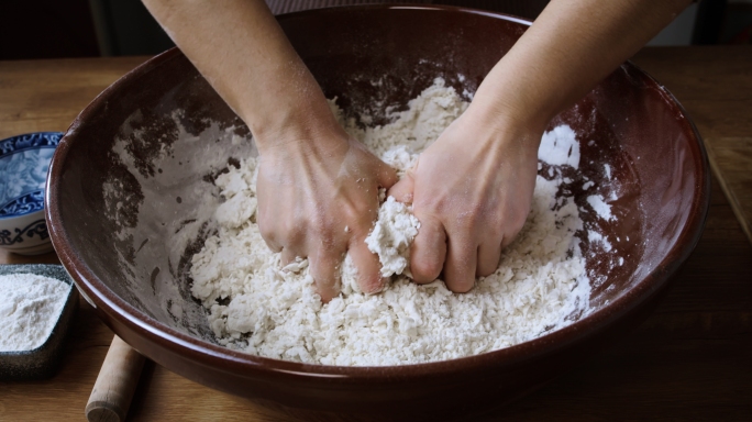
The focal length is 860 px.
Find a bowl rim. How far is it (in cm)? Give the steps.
Location: (364, 373)
Endpoints: (67, 263), (694, 246)
Size in pixels = √((694 − 67)² + (263 − 246)²) = 627 px
Physical size ≈ 37.8 cm
Distance from the camera = focal length × physical size ÷ size in pixels = 860 × 37.8 ÷ 627 = 51.8 cm
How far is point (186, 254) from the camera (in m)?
0.731
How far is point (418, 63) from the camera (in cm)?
82.4
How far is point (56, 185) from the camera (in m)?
0.622
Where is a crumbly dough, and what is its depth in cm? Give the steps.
Location: (402, 307)
Endpoints: (195, 290), (577, 251)
Size in pixels = √((577 − 195)² + (290 − 251)²) = 384 px
Physical size ≈ 30.0 cm
Distance from the camera = focal length × physical size ÷ size in pixels = 860 × 30.0 ÷ 384 = 67.2 cm
